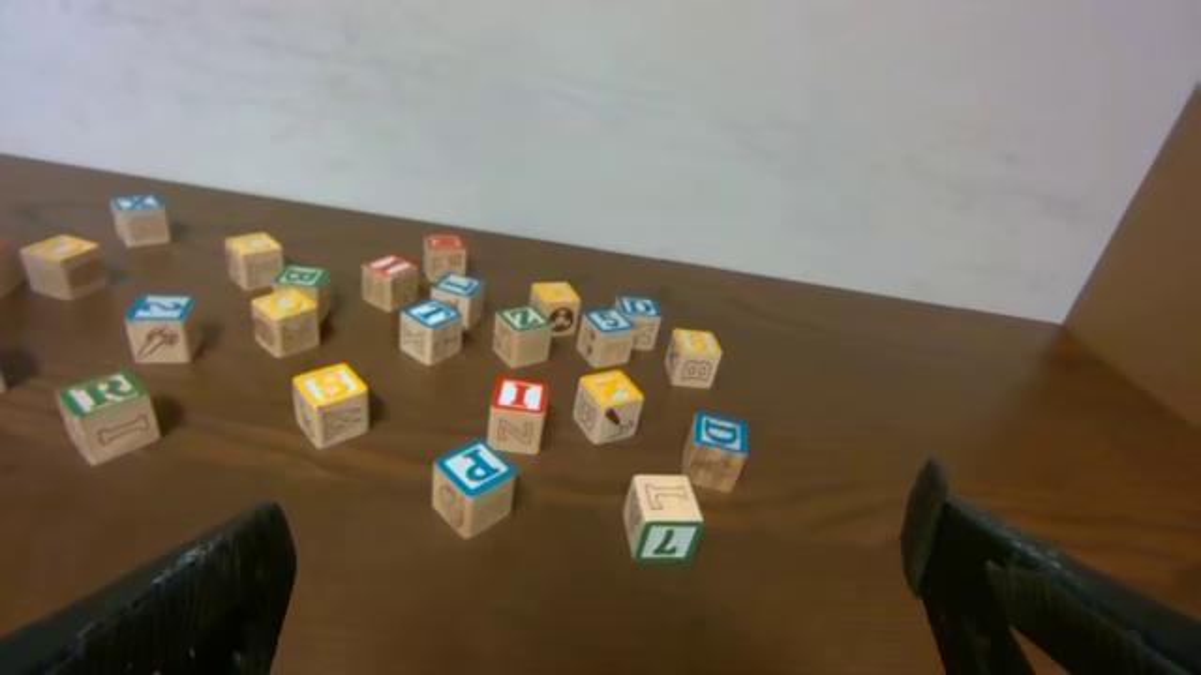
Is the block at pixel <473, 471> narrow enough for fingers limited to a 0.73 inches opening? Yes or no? no
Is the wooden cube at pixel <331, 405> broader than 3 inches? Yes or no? no
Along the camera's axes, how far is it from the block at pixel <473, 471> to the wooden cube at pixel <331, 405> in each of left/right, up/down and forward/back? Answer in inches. left: 3.1 inches, then up: 1.1 inches, then forward: 1.0 inches
